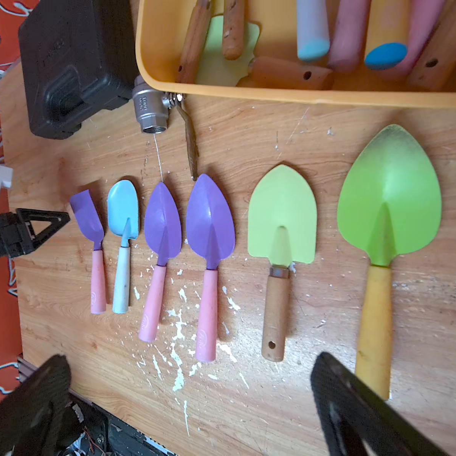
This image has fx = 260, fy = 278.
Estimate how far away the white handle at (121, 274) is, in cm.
39.8
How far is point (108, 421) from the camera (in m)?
0.50
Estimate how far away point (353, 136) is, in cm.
23.8
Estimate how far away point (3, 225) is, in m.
0.39
